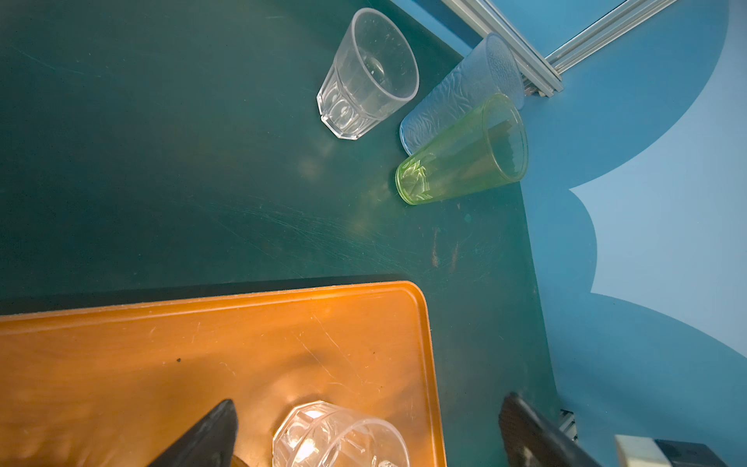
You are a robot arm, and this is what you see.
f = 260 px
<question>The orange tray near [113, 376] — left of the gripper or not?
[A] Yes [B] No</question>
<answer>A</answer>
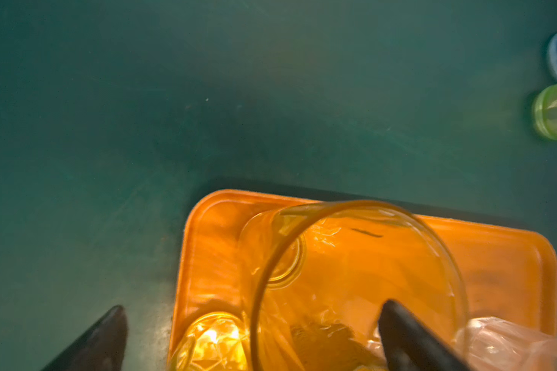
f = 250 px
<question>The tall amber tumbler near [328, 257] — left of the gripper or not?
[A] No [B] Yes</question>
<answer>A</answer>
